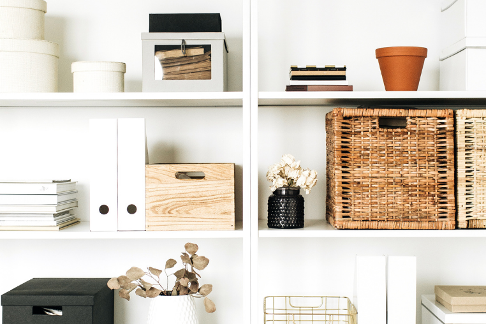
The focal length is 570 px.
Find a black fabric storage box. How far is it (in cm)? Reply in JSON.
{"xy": [184, 23], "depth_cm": 161.7}
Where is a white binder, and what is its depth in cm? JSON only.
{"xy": [132, 173], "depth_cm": 155.4}
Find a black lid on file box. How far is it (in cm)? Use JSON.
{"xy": [58, 292], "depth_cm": 161.4}
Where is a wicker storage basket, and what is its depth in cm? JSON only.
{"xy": [390, 169], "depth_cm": 156.8}
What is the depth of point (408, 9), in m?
1.836
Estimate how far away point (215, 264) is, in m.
1.842
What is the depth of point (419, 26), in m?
1.833
